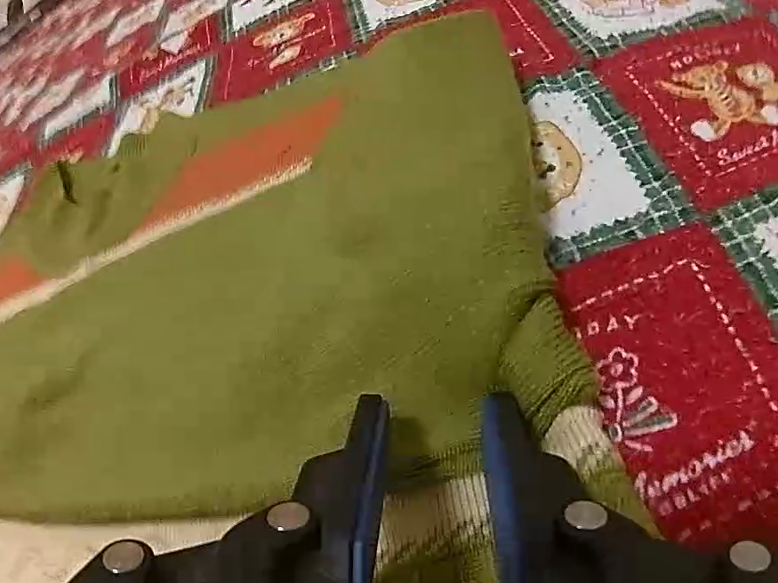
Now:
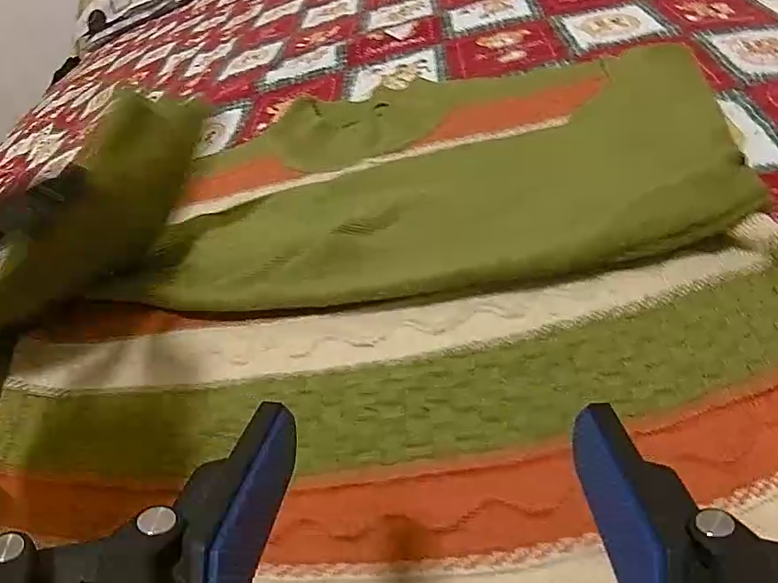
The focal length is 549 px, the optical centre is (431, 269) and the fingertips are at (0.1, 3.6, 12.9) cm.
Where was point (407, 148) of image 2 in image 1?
[124, 242]
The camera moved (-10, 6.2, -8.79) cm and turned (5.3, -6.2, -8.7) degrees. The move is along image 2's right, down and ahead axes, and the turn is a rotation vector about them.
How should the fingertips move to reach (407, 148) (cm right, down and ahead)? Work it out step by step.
In image 1: (124, 242)
Lens distortion: too large to triangulate
Estimated depth ~ 32.9 cm
Right of the camera ~ -1.4 cm
Down from the camera ~ -7.4 cm
Offset = (right, down, depth) - fingertips = (-1.4, -7.4, 32.9) - (0.1, 3.6, 12.9) = (-1.5, -11.0, 20.0) cm
Between the fingers? no
